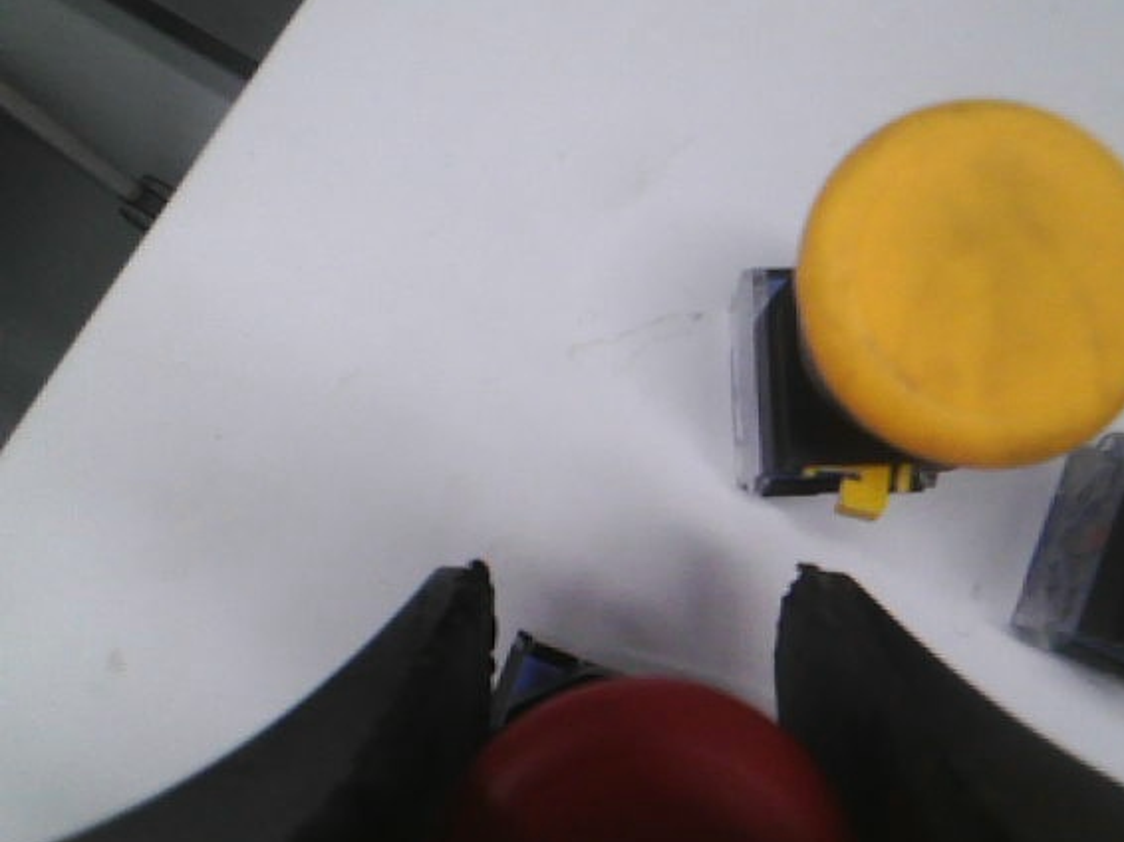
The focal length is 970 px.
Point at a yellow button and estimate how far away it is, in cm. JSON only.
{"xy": [982, 286], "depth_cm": 9.7}
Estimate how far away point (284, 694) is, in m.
0.160
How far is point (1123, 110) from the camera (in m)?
0.184
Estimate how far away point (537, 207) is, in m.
0.174
